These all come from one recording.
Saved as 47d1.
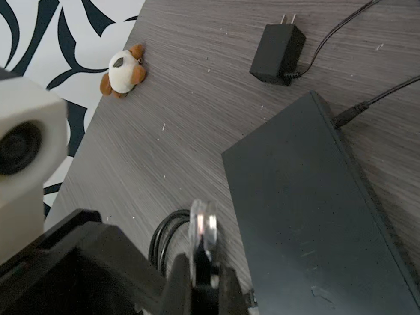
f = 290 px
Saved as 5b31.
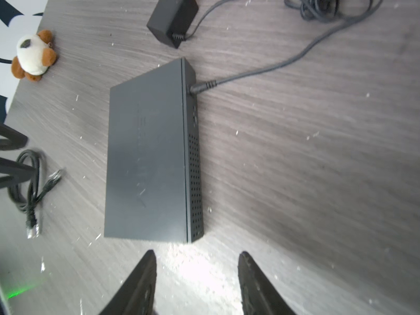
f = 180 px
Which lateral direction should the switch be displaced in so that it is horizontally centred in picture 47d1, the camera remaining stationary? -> left
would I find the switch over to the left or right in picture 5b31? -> left
